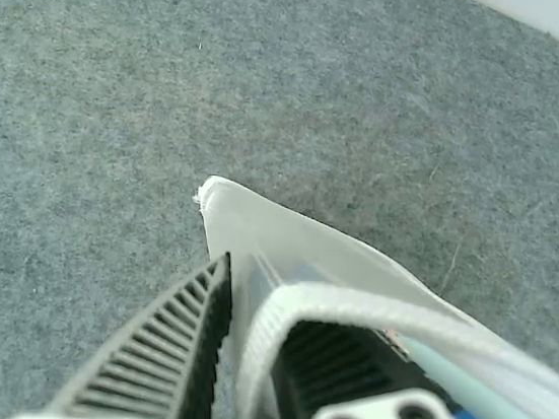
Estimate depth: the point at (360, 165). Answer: 30.7 cm
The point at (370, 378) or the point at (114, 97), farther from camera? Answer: The point at (114, 97)
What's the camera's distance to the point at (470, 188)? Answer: 31.5 cm
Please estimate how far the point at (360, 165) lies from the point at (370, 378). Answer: 23.1 cm
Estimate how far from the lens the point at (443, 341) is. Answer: 10.1 cm
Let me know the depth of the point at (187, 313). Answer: 10.7 cm
